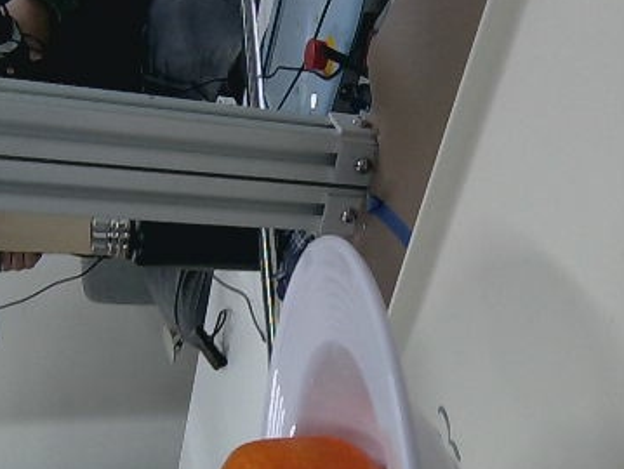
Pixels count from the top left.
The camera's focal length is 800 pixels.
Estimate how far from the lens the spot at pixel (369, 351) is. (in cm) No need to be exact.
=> 18 cm.
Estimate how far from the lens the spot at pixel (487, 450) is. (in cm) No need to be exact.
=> 34 cm.
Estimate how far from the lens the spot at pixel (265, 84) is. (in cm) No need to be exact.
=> 98 cm.
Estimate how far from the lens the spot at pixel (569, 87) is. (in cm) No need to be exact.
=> 30 cm.
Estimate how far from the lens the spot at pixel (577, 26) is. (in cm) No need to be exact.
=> 30 cm.
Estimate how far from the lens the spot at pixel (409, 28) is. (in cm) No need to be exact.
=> 44 cm.
